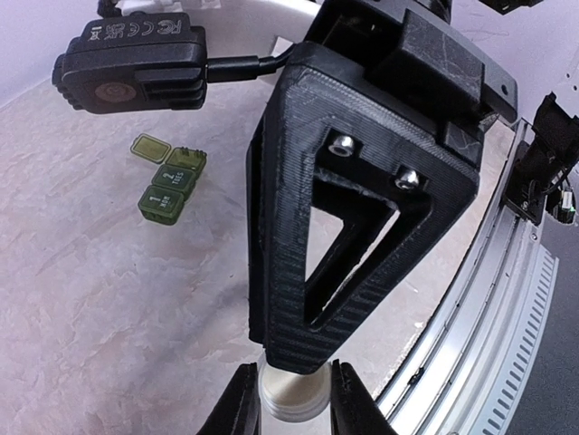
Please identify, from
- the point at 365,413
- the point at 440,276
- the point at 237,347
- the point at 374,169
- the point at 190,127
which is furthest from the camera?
the point at 190,127

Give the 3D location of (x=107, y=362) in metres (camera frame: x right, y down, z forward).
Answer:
(-0.149, 0.117, 0.213)

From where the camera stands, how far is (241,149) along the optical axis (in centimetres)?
36.6

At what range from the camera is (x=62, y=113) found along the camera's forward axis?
15.15 inches

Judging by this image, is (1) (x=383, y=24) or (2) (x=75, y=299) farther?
(2) (x=75, y=299)

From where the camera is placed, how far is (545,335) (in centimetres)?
25.7

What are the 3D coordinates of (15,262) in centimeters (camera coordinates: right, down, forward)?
(-28.7, 4.6, 24.6)

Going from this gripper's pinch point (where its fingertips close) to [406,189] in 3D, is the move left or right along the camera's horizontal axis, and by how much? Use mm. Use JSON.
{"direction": "right", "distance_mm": 32}

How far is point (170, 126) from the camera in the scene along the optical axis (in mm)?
380

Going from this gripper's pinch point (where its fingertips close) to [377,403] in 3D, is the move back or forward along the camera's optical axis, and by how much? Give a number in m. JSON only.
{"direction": "forward", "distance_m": 0.125}

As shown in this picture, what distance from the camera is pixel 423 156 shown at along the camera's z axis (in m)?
0.08

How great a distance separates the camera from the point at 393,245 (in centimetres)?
8.8

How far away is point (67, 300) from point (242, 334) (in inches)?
6.56

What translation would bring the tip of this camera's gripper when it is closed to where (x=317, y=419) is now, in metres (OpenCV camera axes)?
(0.019, 0.102, 0.116)

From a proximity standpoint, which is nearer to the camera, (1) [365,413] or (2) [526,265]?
(1) [365,413]

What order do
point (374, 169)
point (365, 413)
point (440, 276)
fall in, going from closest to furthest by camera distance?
point (365, 413), point (374, 169), point (440, 276)

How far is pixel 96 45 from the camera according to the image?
0.08 meters

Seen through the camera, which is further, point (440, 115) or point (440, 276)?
point (440, 276)

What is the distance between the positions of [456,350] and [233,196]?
266mm

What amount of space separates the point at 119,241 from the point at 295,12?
26.7 centimetres

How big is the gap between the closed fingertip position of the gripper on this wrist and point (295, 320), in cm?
2.5

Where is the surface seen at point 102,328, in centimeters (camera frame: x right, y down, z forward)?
(-16.0, 9.4, 22.9)

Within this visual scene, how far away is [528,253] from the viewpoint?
0.32 metres

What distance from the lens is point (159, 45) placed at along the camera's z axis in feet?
0.28

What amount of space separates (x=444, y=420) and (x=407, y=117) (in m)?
0.26

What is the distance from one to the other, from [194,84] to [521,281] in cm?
37.7

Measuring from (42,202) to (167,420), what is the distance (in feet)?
0.90
